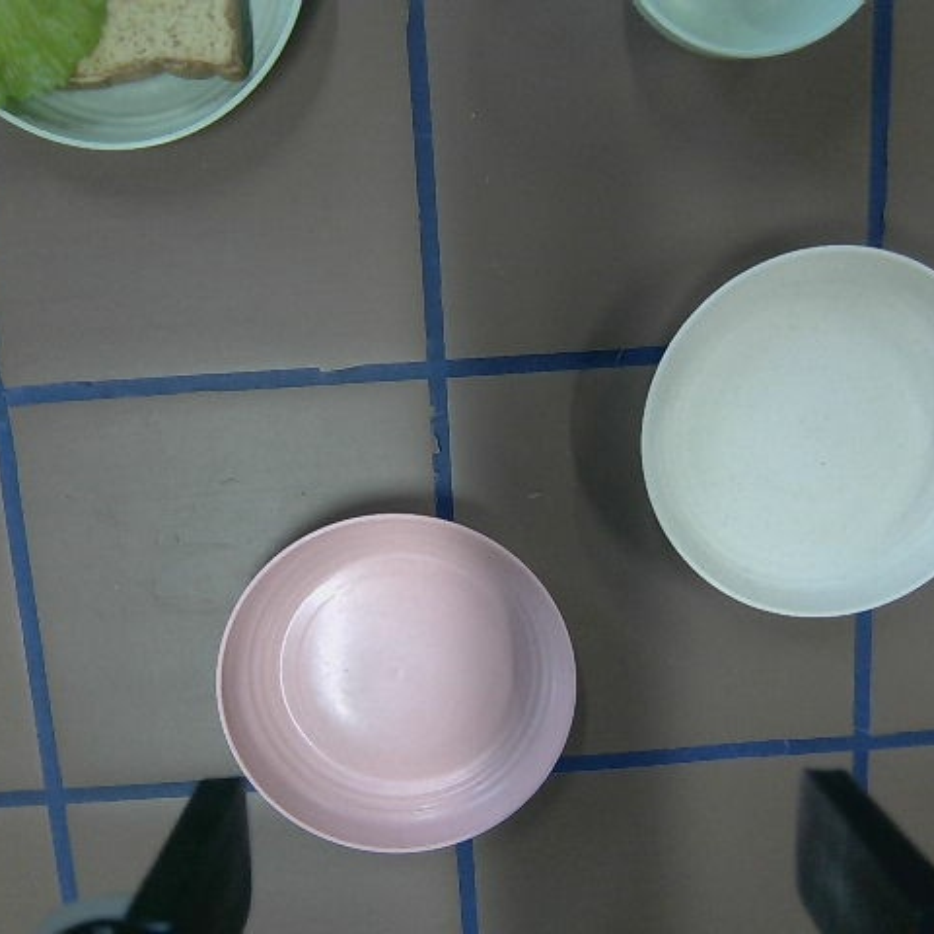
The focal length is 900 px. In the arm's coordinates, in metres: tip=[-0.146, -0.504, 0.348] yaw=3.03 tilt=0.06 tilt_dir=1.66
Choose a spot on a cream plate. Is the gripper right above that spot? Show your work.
Cream plate: pixel (826, 429)
Spot straight below the gripper: (461, 468)
Error right in the picture ≈ 0.205 m
Error up in the picture ≈ 0.022 m
Picture right, in the arm's axes = (cos(yaw), sin(yaw)) = (cos(3.03), sin(3.03)) = (-0.994, 0.111)
Picture up, in the arm's axes = (-sin(yaw), cos(yaw)) = (-0.111, -0.994)
Move = error right * picture right + error up * picture up = 0.205 * (-0.994, 0.111) + 0.022 * (-0.111, -0.994) = (-0.206, 0.001) m
New position = tip + move = (-0.146, -0.504) + (-0.206, 0.001) = (-0.352, -0.503) m
Length of the move = sqrt((-0.206)^2 + 0.001^2) = 0.206 m
Lined up (within 0.02 m)? 0.206 >= 0.02, so no
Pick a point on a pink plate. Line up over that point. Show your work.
Pink plate: pixel (394, 680)
Spot straight below the gripper: (461, 468)
Error right in the picture ≈ -0.040 m
Error up in the picture ≈ -0.125 m
Picture right, in the arm's axes = (cos(yaw), sin(yaw)) = (cos(3.03), sin(3.03)) = (-0.994, 0.111)
Picture up, in the arm's axes = (-sin(yaw), cos(yaw)) = (-0.111, -0.994)
Move = error right * picture right + error up * picture up = -0.040 * (-0.994, 0.111) + (-0.125) * (-0.111, -0.994) = (0.054, 0.120) m
New position = tip + move = (-0.146, -0.504) + (0.054, 0.120) = (-0.092, -0.384) m
Length of the move = sqrt(0.054^2 + 0.120^2) = 0.132 m
Lined up before the move (within 0.02 m)? 0.132 >= 0.02, so no
